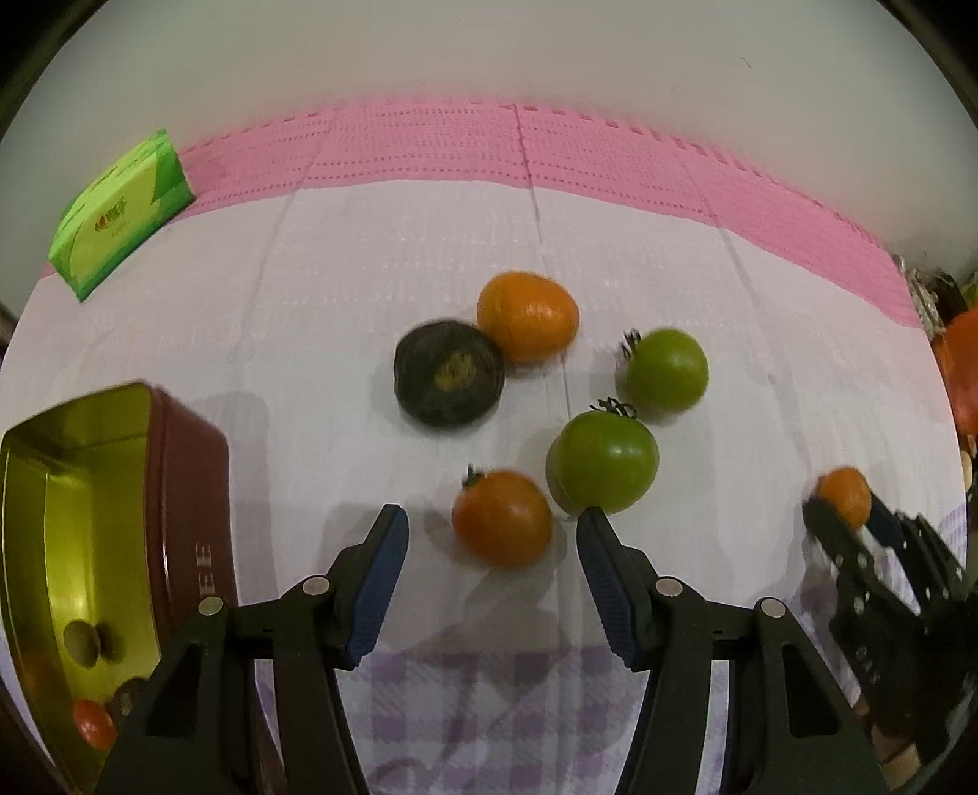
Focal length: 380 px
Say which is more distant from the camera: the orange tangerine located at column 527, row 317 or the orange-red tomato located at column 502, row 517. The orange tangerine
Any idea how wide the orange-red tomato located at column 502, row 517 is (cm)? 3.1 centimetres
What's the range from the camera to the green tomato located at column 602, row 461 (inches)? 4.5 inches
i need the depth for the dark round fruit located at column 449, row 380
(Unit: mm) 126 millimetres
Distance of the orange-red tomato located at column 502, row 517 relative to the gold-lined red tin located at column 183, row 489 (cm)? 10.8 centimetres
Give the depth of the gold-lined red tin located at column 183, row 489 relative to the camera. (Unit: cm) 9.4 centimetres
